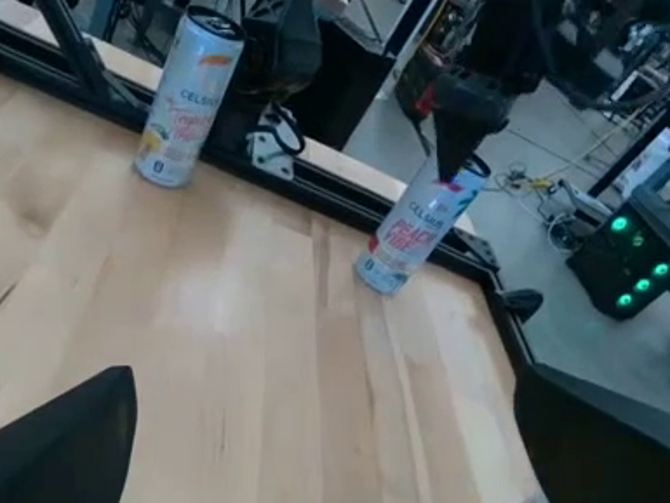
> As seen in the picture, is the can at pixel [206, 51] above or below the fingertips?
above
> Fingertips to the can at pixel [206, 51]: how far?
429 millimetres
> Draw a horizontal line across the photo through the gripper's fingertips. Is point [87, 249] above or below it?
above
